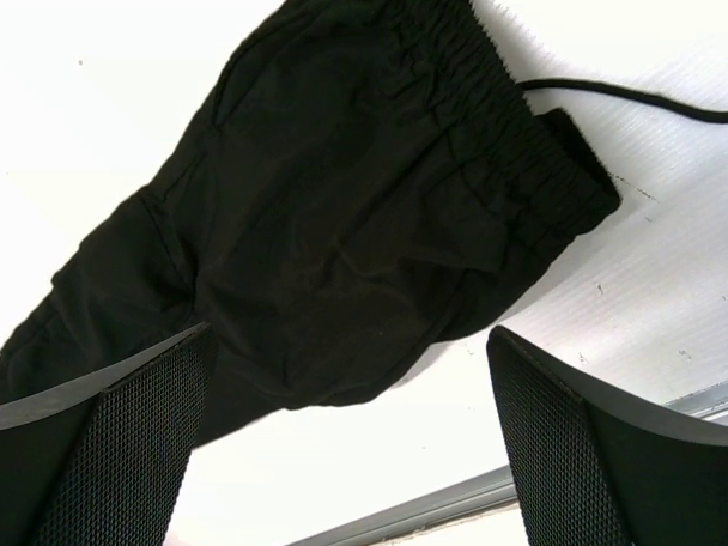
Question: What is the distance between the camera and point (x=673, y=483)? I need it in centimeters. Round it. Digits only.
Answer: 6

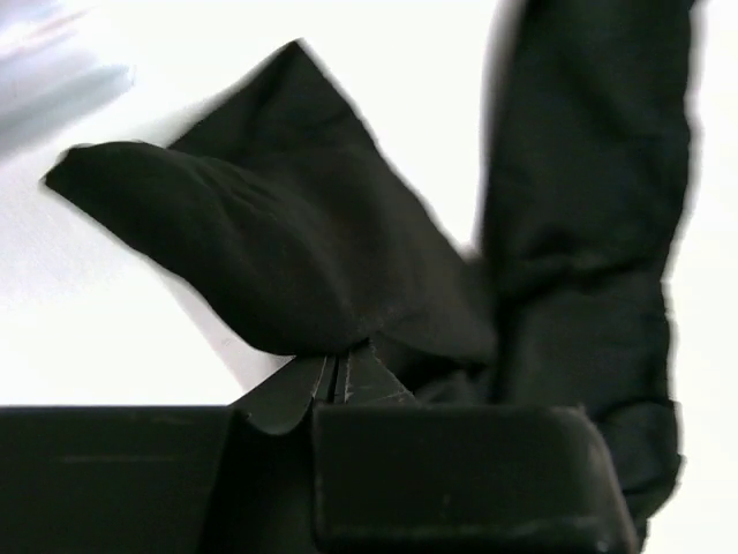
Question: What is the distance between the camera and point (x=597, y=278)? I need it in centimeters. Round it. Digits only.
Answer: 34

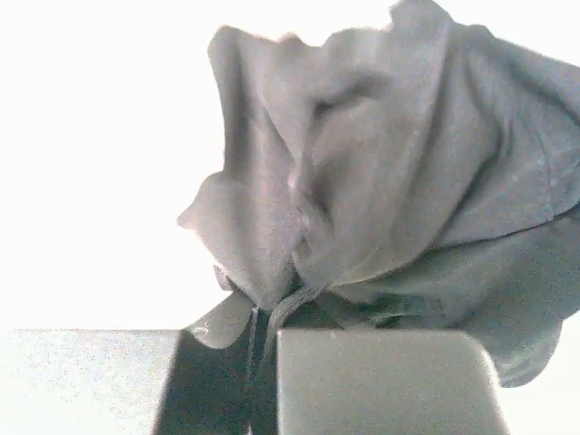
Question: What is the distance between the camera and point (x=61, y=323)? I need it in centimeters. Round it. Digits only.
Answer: 64

